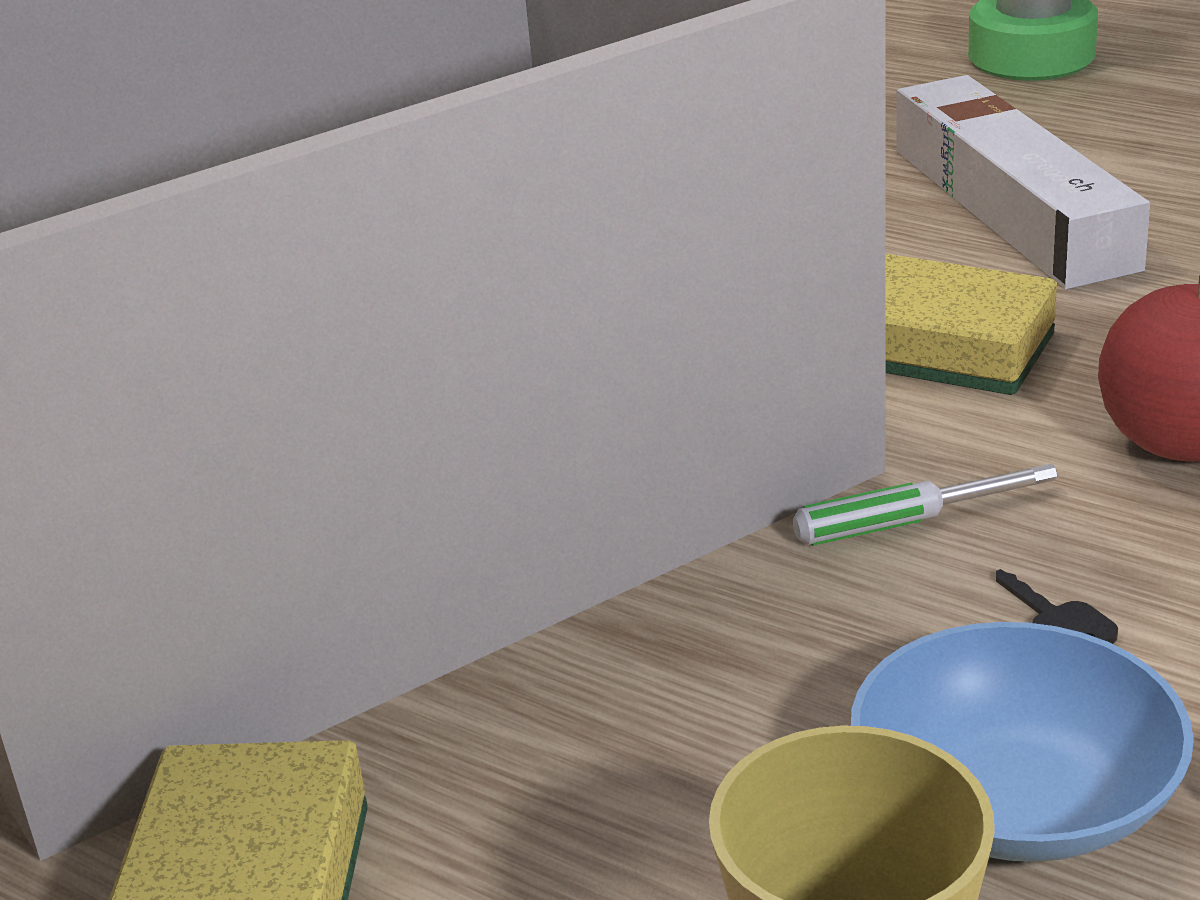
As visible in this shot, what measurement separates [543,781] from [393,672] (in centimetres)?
7.8

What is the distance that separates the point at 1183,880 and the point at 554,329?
0.283 m

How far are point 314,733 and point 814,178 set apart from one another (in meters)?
0.281

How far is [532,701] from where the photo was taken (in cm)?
71.7

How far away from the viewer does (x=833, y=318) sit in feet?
2.537

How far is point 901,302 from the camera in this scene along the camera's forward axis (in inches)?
35.31

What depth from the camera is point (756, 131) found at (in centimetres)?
71.0

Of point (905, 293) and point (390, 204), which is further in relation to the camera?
point (905, 293)

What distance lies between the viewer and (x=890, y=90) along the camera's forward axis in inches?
46.92

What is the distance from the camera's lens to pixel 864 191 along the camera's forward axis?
75.4cm

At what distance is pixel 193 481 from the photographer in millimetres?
636

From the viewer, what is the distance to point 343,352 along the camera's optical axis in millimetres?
648

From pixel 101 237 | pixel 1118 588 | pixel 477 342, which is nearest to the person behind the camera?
pixel 101 237

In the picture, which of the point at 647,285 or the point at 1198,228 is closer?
the point at 647,285

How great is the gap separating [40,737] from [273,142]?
0.337m

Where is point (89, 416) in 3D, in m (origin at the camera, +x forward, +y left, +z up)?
(0.605, 0.160, 0.011)

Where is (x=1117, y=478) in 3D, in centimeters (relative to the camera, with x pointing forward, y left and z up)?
(81.1, -21.8, -1.2)
